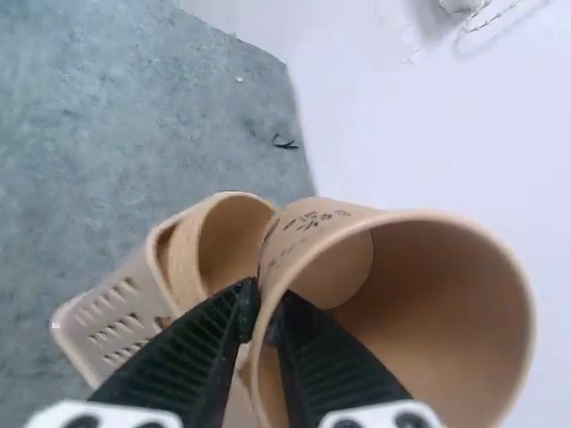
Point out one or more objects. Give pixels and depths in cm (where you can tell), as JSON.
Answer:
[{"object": "beige perforated plastic basket", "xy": [115, 303], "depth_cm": 20.4}, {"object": "tan paper cup", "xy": [420, 293]}]

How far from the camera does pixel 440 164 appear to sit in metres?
0.41

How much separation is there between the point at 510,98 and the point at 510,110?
0.01 metres

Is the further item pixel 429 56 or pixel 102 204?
pixel 429 56

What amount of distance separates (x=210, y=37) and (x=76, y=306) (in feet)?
1.19

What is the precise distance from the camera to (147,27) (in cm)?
42.3

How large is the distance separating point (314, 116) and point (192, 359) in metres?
0.47

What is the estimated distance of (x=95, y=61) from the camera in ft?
1.20

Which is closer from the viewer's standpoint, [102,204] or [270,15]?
[102,204]

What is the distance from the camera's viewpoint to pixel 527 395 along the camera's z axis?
1.166 ft

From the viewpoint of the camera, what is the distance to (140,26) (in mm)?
416

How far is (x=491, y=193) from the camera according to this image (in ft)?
1.24

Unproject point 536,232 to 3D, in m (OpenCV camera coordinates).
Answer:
(0.212, 0.015, 0.351)

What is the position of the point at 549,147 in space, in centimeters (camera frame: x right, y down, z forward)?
(21.9, -5.8, 34.6)

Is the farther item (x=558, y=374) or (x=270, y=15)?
(x=270, y=15)

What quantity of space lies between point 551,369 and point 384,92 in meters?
0.32

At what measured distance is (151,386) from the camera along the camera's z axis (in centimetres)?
8.4

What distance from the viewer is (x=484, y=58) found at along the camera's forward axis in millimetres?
386
